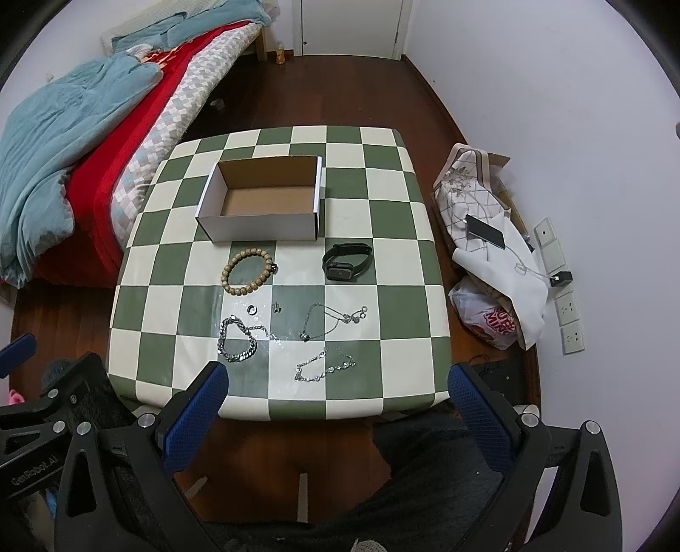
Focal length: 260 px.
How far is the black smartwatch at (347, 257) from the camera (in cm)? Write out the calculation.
True span ≈ 5.8 cm
Endpoints: (347, 243), (347, 281)
Apparent span = 281 − 243 = 38 px
Depth = focal length × true span / apparent span = 260 × 5.8 / 38 = 39.7 cm
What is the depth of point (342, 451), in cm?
67.5
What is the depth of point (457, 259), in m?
0.711
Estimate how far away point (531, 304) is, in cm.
59.2
